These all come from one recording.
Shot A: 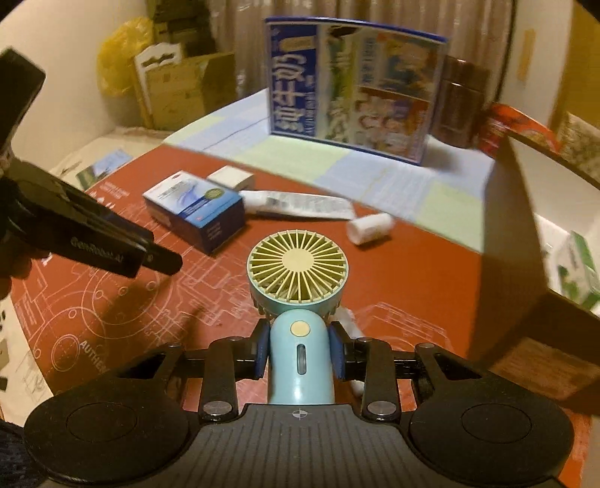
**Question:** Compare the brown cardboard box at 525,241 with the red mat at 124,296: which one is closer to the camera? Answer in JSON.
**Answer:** {"value": "brown cardboard box"}

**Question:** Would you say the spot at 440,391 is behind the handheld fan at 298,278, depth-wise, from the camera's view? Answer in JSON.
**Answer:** {"value": false}

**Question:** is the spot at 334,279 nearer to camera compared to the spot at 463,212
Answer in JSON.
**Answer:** {"value": true}

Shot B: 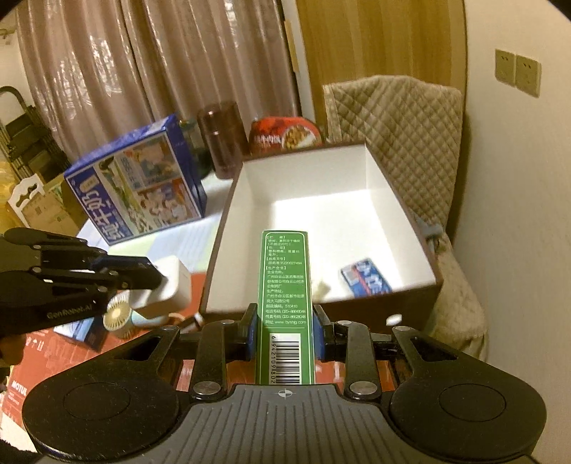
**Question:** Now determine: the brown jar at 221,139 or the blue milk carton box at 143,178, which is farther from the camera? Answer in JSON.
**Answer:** {"value": "brown jar"}

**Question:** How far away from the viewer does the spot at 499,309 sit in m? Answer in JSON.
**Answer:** {"value_m": 0.611}

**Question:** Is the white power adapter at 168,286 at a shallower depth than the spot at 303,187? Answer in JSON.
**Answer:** {"value": true}

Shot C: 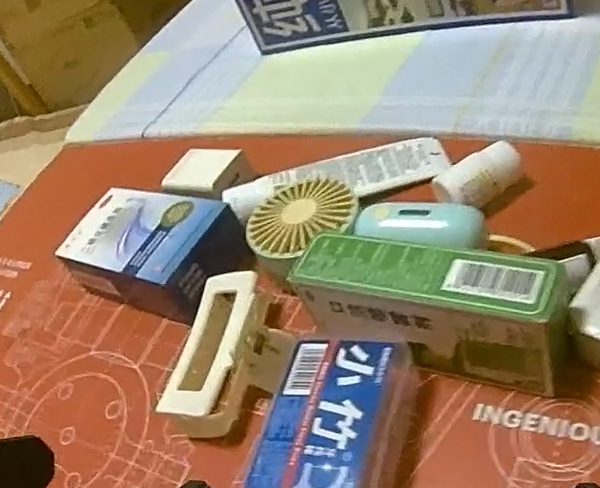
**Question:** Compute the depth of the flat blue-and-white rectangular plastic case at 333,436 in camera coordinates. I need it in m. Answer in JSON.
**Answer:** {"value_m": 0.239}

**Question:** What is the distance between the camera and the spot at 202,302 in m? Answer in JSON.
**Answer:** {"value_m": 0.331}

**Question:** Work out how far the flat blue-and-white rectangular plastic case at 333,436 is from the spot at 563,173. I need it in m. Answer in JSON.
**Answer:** {"value_m": 0.206}

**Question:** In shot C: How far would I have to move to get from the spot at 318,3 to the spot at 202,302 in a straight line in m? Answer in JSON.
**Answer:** {"value_m": 0.301}

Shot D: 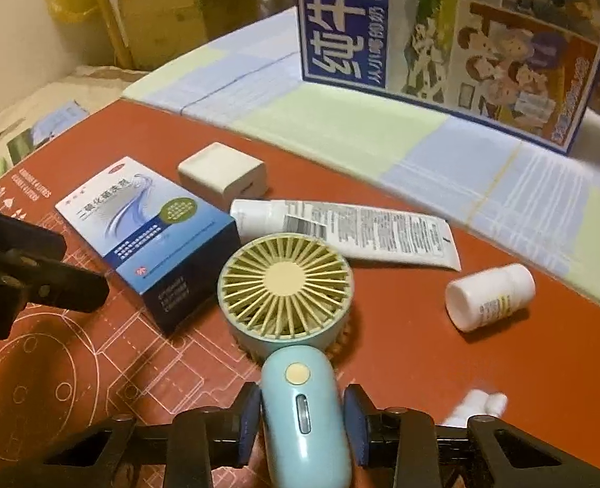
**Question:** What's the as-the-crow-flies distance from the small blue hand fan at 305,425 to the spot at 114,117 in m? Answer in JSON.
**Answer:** {"value_m": 0.398}

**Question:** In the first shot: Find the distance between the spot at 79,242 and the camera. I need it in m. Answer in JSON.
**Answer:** {"value_m": 0.100}

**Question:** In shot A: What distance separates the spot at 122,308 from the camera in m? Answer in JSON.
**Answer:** {"value_m": 0.236}

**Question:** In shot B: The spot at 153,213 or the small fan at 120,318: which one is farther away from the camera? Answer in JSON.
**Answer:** {"value": "spot at 153,213"}

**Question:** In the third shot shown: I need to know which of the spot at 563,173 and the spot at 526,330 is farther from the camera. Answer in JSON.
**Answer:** {"value": "spot at 563,173"}

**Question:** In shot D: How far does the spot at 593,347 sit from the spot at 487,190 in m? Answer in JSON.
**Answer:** {"value_m": 0.136}

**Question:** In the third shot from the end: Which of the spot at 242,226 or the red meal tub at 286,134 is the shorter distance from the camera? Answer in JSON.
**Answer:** {"value": "spot at 242,226"}

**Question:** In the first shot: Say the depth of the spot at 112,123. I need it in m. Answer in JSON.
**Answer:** {"value_m": 1.309}

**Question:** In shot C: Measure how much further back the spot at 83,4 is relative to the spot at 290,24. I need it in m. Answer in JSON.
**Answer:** {"value_m": 0.705}

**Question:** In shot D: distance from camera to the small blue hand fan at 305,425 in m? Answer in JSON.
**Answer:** {"value_m": 0.115}

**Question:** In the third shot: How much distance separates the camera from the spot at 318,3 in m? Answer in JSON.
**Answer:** {"value_m": 0.512}

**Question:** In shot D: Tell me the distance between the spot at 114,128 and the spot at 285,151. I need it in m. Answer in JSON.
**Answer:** {"value_m": 0.198}

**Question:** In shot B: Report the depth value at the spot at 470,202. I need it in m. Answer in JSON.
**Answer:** {"value_m": 0.732}

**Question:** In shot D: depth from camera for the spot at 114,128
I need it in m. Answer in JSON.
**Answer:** {"value_m": 0.374}

